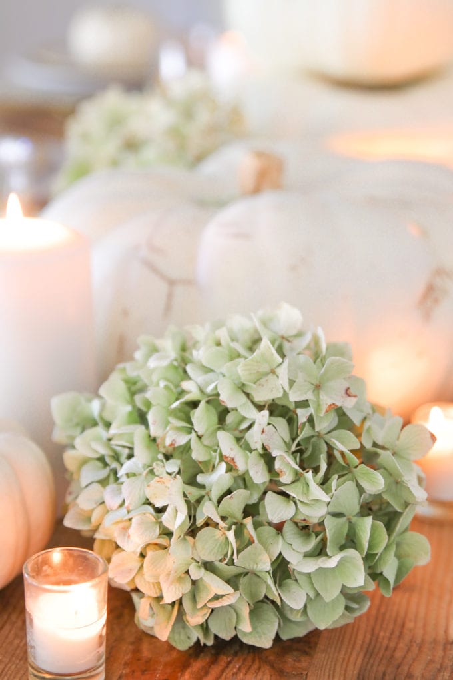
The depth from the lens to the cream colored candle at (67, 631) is 70 cm.
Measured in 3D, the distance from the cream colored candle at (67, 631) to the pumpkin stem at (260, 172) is 43 cm.
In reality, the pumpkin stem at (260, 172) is 3 cm wide.
